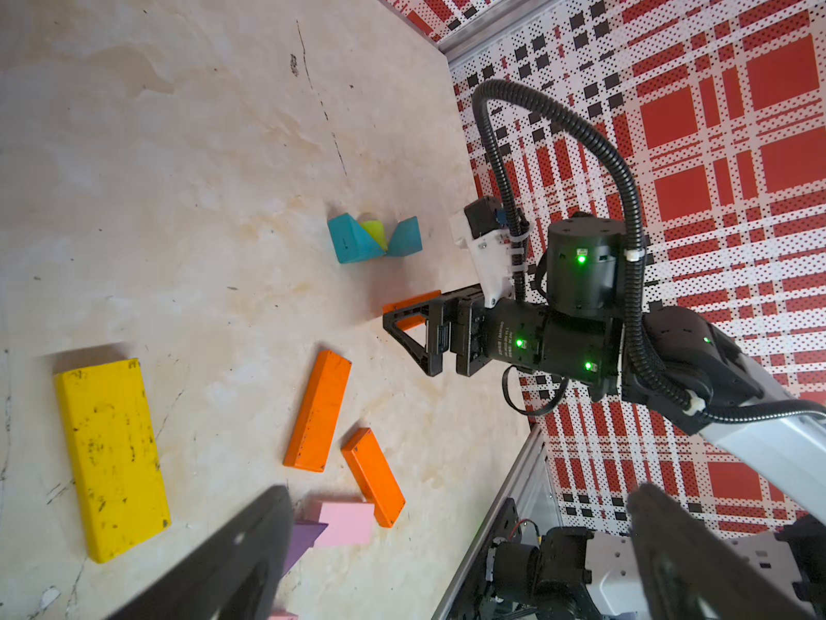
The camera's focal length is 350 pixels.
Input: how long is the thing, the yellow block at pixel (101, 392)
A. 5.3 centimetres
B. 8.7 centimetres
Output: B
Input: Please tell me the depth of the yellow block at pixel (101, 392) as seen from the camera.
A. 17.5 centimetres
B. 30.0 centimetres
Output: A
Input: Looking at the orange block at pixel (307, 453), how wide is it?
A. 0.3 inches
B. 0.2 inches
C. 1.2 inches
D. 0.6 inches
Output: C
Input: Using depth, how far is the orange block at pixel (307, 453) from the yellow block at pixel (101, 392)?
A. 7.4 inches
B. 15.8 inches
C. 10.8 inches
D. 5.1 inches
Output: D
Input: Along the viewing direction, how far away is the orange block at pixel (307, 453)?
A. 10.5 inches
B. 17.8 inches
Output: A
